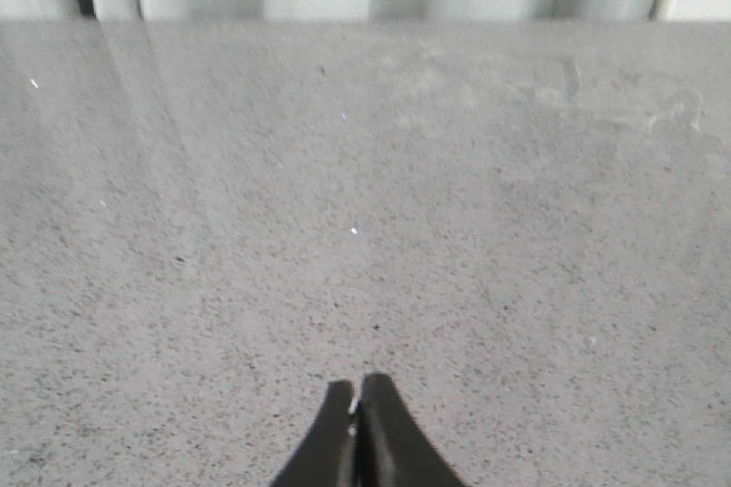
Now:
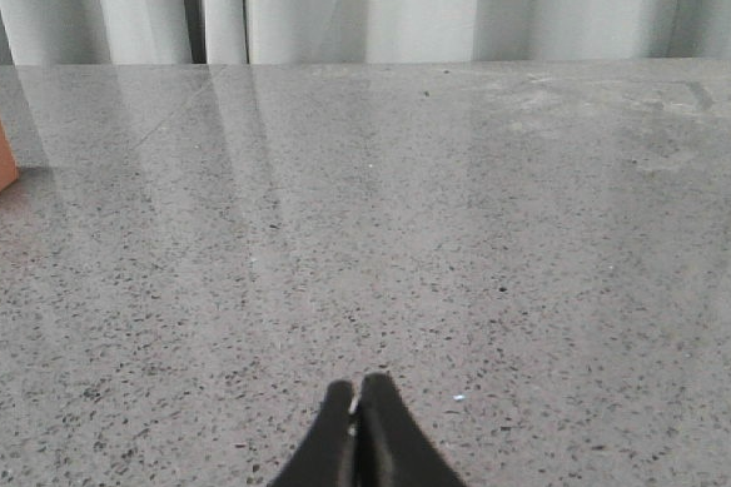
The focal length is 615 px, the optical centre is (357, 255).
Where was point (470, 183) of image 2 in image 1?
[357, 199]
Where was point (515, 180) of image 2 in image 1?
[396, 195]
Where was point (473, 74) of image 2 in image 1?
[368, 41]
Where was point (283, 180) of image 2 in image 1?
[186, 198]
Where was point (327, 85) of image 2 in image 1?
[225, 56]
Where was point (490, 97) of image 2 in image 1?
[382, 77]
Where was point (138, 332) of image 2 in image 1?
[67, 393]
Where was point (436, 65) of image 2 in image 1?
[333, 26]
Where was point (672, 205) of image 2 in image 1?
[522, 225]
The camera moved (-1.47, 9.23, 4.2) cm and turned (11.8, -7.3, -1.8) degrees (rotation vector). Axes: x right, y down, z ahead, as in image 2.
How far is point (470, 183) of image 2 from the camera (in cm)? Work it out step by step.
Same point in image 1: (357, 199)
Lens distortion: small
Without the rotation = (357, 199) rotated by (-11.8, 7.3, 1.8) degrees = (436, 328)
Parallax in y = 328 - 183 = 145 px
Pixels from centre = 328 - 255 = 73 px
Depth = (focal length · move down - pixels from centre · move ahead) / parallax = (615 · 9.23 - 73 · 4.2) / 145 = (5676.45 - 306.6) / 145 = 5369.85 / 145 = 37.0 cm
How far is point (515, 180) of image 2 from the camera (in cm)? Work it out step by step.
Same point in image 1: (396, 195)
Lens distortion: small
Without the rotation = (396, 195) rotated by (-11.8, 7.3, 1.8) degrees = (476, 325)
Parallax in y = 325 - 180 = 145 px
Pixels from centre = 325 - 255 = 70 px
Depth = (focal length · move down - pixels from centre · move ahead) / parallax = (615 · 9.23 - 70 · 4.2) / 145 = (5676.45 - 294) / 145 = 5382.45 / 145 = 37.1 cm
